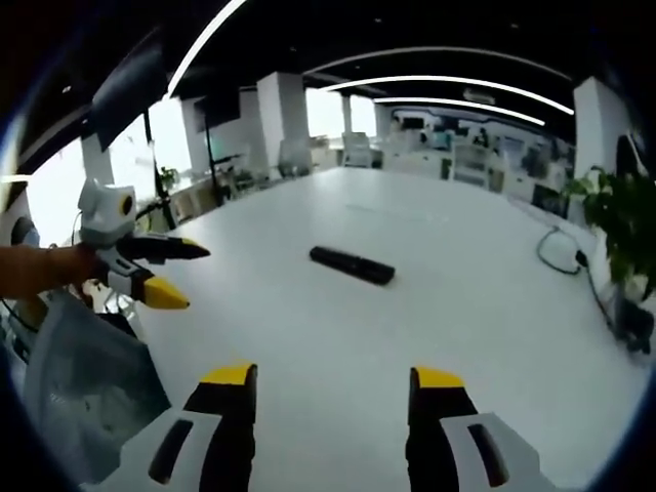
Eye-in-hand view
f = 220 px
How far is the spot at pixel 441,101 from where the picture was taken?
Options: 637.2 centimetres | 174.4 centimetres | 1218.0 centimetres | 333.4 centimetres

333.4 centimetres

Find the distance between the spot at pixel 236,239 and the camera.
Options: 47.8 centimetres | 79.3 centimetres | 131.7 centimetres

47.8 centimetres

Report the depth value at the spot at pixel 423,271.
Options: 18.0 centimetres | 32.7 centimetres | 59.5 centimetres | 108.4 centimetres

32.7 centimetres

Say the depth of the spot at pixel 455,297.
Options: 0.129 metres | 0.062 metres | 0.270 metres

0.270 metres

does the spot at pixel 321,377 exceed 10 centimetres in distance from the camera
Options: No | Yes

Yes

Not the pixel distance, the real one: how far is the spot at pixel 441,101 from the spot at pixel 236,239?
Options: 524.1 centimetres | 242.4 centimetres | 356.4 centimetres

524.1 centimetres

